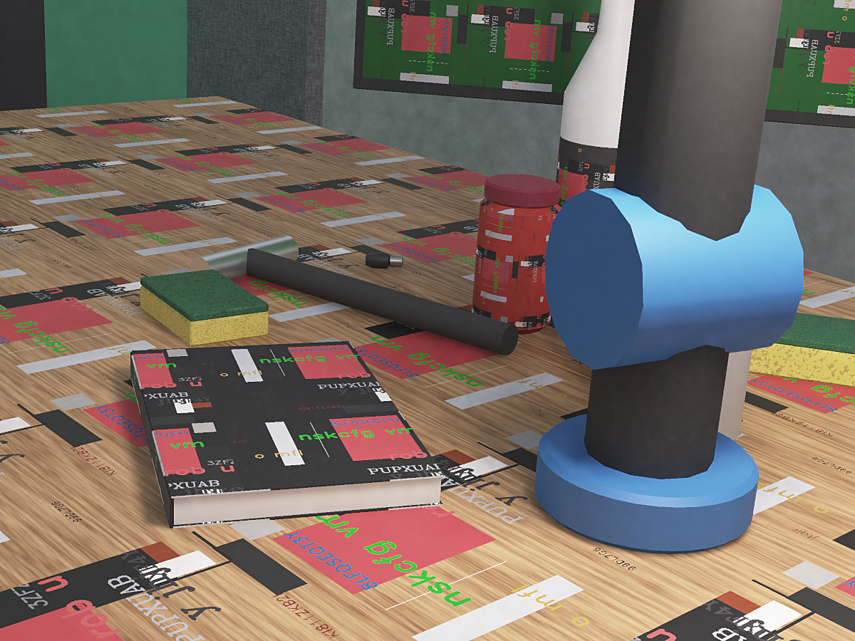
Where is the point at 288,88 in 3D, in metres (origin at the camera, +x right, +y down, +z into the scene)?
(-0.346, -0.579, 3.312)

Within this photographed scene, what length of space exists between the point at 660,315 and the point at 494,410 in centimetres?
25.0

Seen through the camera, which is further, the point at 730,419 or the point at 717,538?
the point at 730,419

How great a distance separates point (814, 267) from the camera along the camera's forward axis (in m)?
3.47

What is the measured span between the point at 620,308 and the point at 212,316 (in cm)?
40.2

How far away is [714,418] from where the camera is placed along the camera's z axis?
29.80 inches

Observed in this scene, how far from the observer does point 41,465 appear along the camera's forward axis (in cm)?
80.0

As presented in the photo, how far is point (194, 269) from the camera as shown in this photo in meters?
1.15

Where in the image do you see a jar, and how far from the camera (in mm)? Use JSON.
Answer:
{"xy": [514, 250], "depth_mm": 1054}

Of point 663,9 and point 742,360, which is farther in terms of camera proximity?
point 742,360

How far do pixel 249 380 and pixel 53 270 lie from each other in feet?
1.16

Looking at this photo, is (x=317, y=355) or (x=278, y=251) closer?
(x=317, y=355)

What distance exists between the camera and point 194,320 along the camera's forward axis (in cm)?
100.1

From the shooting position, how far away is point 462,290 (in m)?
1.19

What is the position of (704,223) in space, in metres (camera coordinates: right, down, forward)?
(0.147, -0.051, 0.706)

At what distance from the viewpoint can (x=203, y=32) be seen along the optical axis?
140.11 inches

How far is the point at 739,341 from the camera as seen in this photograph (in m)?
0.74

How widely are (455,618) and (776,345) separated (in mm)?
454

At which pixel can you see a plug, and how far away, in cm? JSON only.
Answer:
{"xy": [383, 261], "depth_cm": 122.8}
